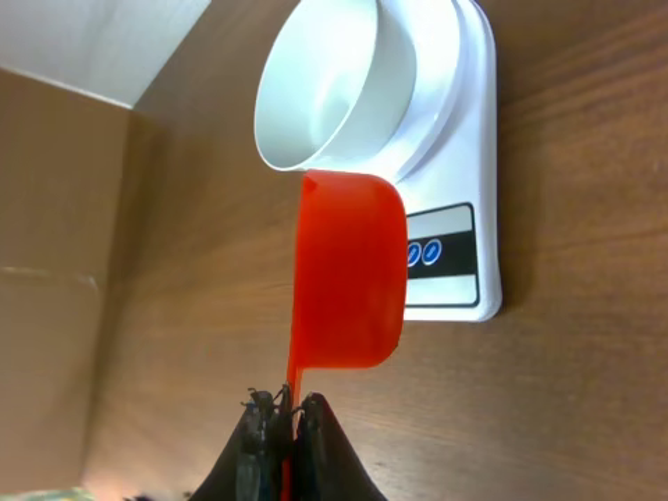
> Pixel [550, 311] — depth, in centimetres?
22.8 centimetres, roughly.
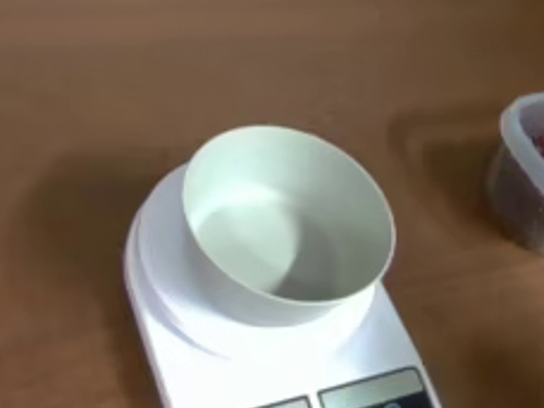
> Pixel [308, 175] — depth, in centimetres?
46.3 centimetres, roughly.
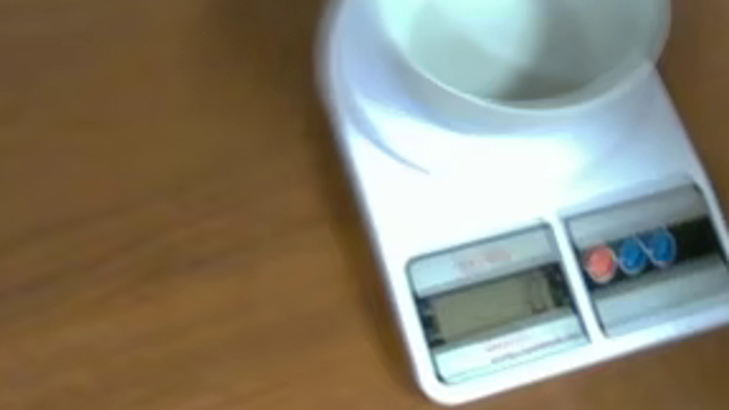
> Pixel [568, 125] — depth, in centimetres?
33.0 centimetres, roughly.
